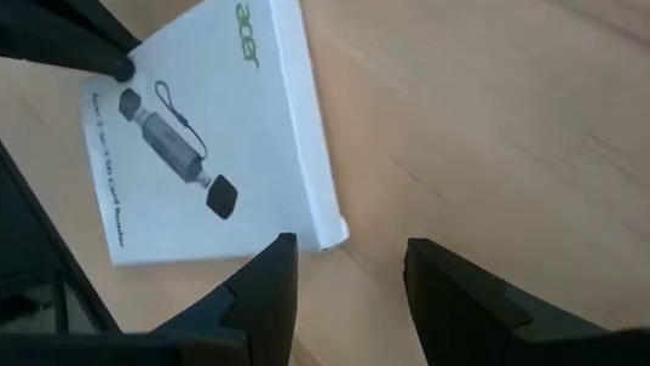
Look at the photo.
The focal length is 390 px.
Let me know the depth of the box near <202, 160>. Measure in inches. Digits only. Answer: 5.3
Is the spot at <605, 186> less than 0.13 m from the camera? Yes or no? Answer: Yes
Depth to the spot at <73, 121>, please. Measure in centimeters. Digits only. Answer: 21.0
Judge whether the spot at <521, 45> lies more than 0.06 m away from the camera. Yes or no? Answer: Yes
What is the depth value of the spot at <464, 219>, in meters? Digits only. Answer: 0.105
